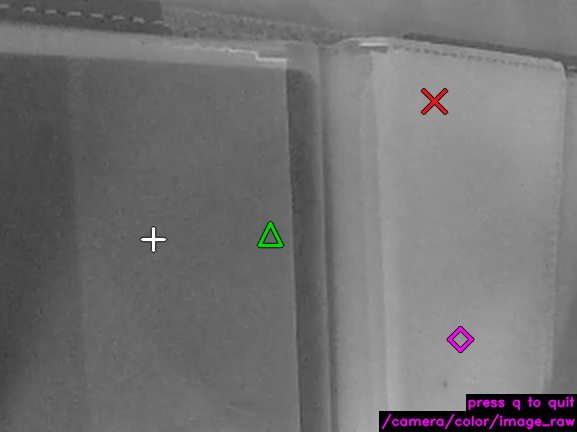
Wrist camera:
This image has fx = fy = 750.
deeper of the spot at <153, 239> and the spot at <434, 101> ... The spot at <434, 101>.
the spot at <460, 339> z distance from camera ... 5 in.
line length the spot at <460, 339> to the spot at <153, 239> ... 2 in.
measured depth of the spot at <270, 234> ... 4 in.
